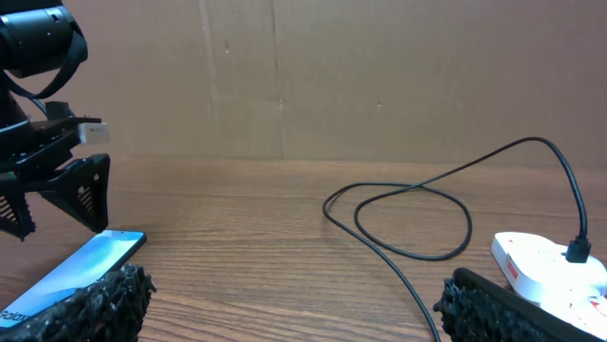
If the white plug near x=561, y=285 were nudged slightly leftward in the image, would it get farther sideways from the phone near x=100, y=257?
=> no
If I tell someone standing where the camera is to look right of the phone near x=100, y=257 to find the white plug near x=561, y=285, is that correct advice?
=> yes
